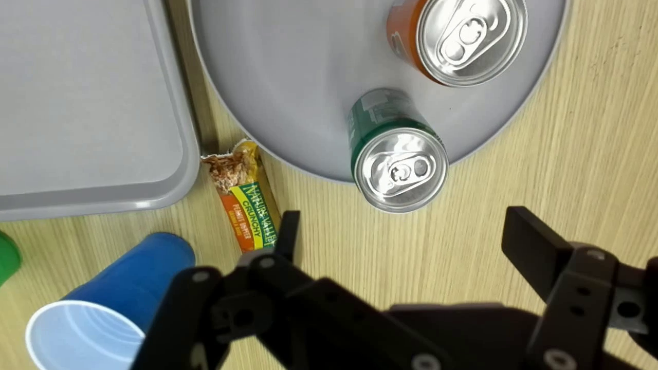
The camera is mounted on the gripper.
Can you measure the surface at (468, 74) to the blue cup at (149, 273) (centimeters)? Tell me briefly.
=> Best guess: 27.7 cm.
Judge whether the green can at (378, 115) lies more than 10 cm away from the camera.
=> yes
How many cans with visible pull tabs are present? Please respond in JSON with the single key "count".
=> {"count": 2}
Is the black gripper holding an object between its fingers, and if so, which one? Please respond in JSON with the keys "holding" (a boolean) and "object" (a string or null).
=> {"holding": false, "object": null}
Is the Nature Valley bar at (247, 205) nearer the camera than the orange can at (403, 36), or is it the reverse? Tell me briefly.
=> The orange can.
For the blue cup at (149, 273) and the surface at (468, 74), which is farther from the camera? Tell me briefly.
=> The blue cup at (149, 273) lies farther out.
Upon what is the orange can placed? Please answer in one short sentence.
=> The orange can is on the round grey plate.
